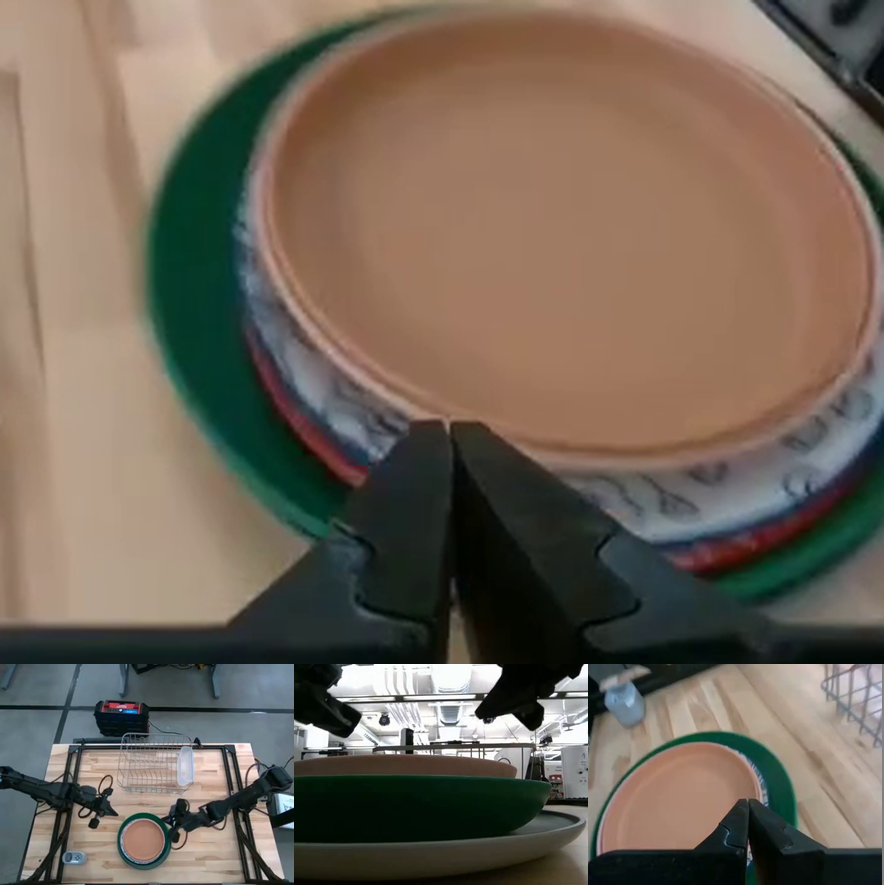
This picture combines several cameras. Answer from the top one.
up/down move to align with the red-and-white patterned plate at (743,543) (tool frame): down 0.071 m
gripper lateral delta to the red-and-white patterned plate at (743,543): right 0.083 m
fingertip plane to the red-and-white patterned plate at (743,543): 0.079 m
